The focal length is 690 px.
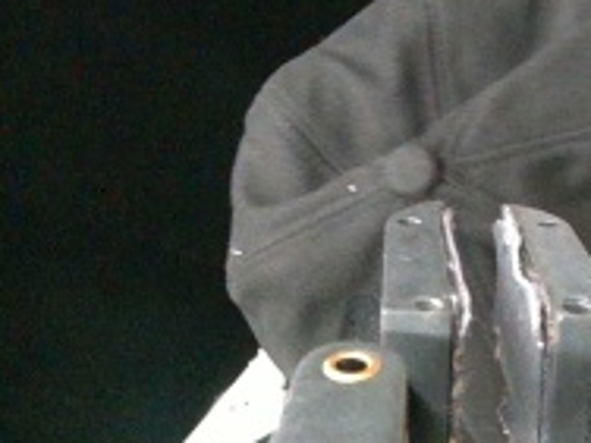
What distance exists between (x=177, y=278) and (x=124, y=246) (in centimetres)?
11.6

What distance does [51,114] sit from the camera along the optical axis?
3.973 feet

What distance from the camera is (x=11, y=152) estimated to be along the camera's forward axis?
120.5 centimetres

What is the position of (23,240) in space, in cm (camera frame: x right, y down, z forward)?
(-45.0, 3.2, 124.6)

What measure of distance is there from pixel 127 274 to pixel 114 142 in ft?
0.800

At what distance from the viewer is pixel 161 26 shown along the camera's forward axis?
123.5cm

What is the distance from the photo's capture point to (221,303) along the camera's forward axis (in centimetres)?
140.1

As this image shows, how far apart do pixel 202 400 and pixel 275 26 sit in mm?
755

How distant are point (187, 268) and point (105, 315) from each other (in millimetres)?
166

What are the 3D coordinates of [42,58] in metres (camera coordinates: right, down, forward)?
(-0.401, -0.265, 1.185)

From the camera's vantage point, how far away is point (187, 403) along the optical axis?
142.7cm

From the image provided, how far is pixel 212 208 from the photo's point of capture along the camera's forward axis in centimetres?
134.8

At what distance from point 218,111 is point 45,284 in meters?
0.427

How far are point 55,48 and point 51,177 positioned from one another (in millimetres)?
214

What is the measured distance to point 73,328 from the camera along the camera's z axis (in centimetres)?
131.3

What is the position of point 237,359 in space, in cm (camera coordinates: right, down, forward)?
(-11.2, 28.3, 144.1)

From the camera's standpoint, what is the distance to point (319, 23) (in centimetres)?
132.9

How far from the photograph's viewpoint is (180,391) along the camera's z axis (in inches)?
55.70
